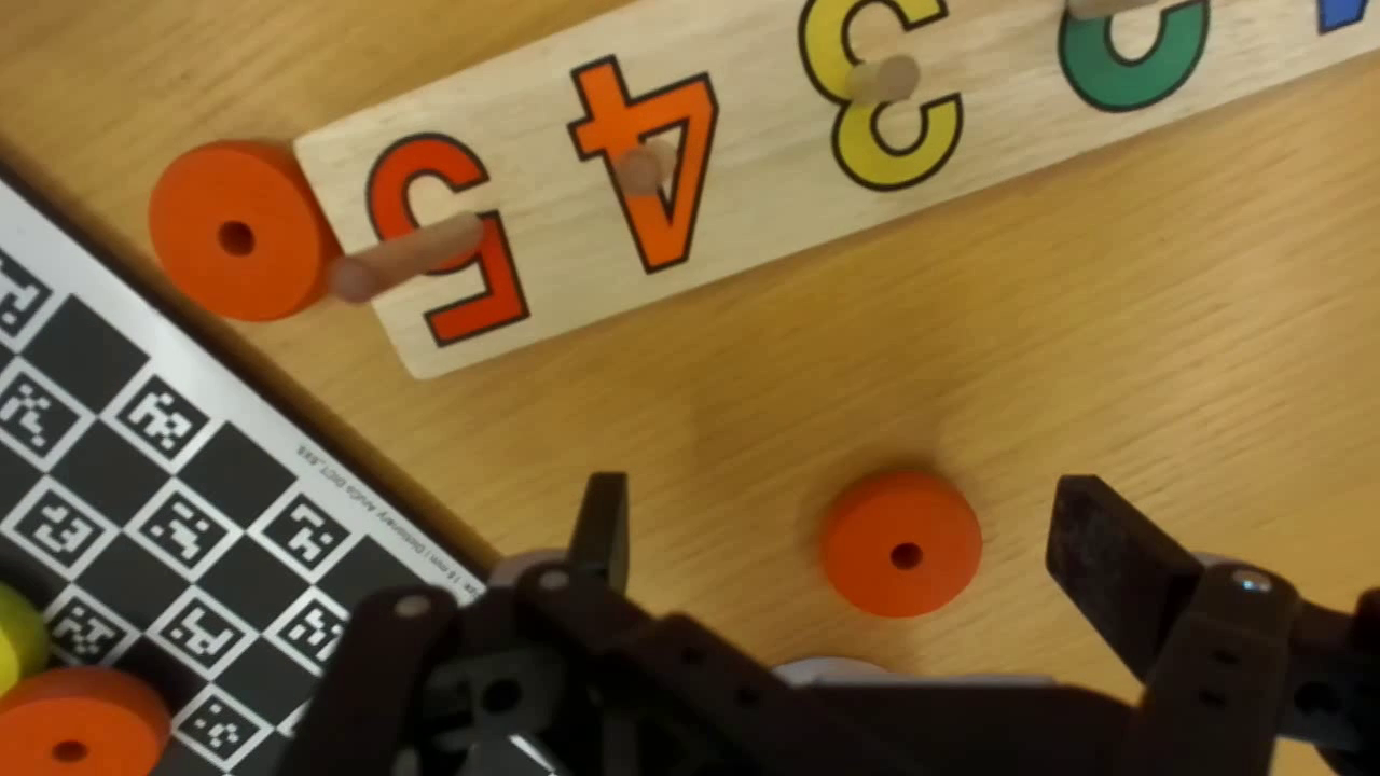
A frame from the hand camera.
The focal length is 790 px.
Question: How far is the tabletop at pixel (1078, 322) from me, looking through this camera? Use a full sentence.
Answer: Seen from the camera, the tabletop lies at a depth of 0.18 metres.

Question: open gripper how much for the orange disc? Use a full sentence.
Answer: Side to side, the width of the orange disc is about 0.04 metres.

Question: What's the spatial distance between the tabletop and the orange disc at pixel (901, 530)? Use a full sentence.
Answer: From the tabletop to the orange disc it is 0.06 metres.

